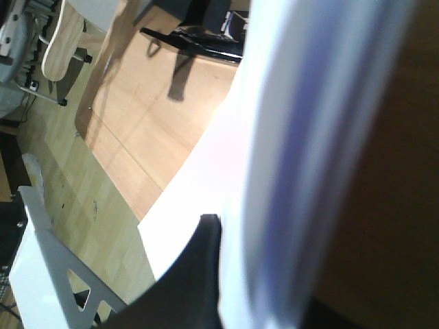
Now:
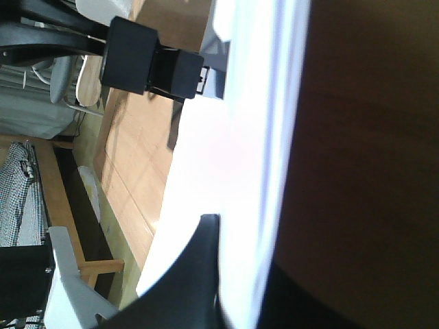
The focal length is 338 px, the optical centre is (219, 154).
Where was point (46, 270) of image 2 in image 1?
[18, 224]
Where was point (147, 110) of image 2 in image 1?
[145, 67]
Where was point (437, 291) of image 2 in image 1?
[412, 169]
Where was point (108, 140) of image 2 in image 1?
[96, 98]
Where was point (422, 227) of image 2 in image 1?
[402, 126]
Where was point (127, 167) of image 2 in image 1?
[120, 120]
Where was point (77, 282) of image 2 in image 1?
[51, 236]
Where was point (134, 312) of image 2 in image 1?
on the gripper
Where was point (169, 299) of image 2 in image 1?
on the gripper
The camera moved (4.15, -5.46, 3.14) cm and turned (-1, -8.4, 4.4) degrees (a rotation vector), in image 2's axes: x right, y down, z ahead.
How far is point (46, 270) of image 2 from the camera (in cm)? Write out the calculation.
In image 1: (18, 224)
Lens distortion: small
Corrected for the turn = (18, 224) rotated by (1, 8.4, -4.4) degrees = (86, 225)
Shift in y = 225 - 270 = -45 px
Pixels from centre = 225 - 154 = 71 px
Depth = (focal length * move down - pixels from centre * move ahead) / shift = (338 * (-5.46) - 71 * 3.14) / (-45) = (-1845.48 - 222.94) / (-45) = -2068.42 / (-45) = 46.0 cm
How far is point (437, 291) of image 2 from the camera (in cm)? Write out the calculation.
In image 1: (412, 169)
Lens distortion: small
Corrected for the turn = (412, 169) rotated by (1, 8.4, -4.4) degrees = (485, 146)
Shift in y = 146 - 291 = -145 px
Pixels from centre = 146 - 154 = -8 px
Depth = (focal length * move down - pixels from centre * move ahead) / shift = (338 * (-5.46) - (-8) * 3.14) / (-145) = (-1845.48 - (-25.12)) / (-145) = -1820.36 / (-145) = 12.6 cm
